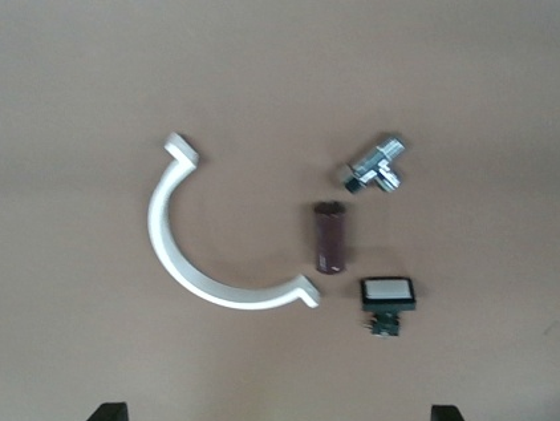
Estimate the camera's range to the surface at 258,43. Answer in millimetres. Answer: 410 millimetres.
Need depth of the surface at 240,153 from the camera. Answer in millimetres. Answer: 449 millimetres.
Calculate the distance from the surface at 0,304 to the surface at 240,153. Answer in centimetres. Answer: 30.5 centimetres.
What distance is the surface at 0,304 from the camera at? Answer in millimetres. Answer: 538 millimetres.
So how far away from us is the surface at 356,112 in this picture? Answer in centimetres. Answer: 42.6 centimetres.
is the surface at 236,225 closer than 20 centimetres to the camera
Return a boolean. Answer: False
